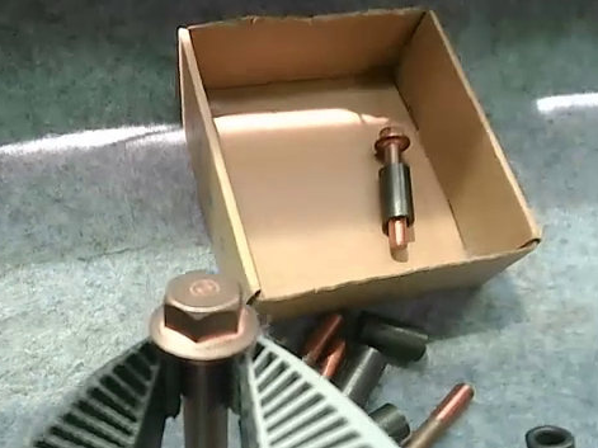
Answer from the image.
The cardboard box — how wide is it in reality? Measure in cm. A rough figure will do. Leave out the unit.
16
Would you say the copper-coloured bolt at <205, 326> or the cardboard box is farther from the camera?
cardboard box
